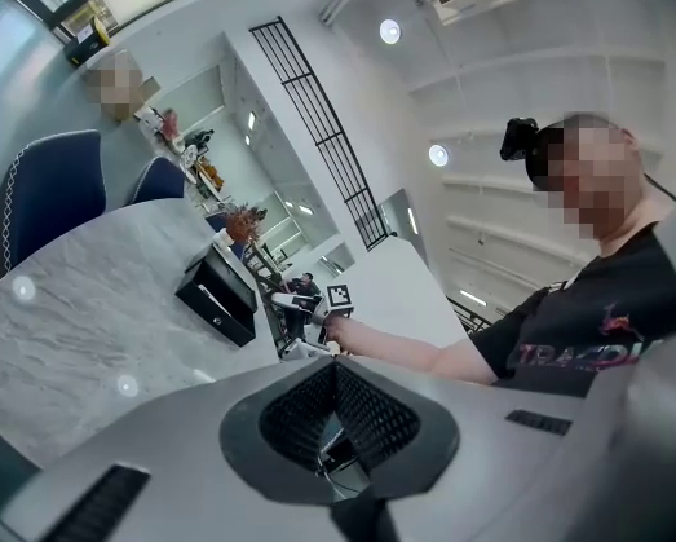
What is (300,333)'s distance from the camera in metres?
0.44

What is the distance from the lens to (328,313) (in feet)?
1.38

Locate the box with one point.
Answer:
[217,294]

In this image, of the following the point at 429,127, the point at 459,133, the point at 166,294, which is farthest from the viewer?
the point at 429,127

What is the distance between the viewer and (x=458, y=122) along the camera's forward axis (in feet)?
10.85

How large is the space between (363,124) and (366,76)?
116.9cm

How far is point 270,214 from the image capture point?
586.0 centimetres

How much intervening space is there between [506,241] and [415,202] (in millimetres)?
2651

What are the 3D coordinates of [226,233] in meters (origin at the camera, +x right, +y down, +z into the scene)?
(-0.551, -0.181, 0.875)

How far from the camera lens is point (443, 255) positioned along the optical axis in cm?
621.1

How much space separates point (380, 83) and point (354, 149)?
5.863 ft

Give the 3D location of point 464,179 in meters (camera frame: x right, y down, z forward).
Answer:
(3.236, -2.280, 4.168)

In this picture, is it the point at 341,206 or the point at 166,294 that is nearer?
the point at 166,294

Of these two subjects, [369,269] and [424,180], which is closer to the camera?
[369,269]

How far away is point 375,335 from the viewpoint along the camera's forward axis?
1.301ft

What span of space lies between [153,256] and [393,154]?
5096mm

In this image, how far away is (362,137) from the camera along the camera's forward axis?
12.479ft

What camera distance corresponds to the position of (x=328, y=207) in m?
4.22
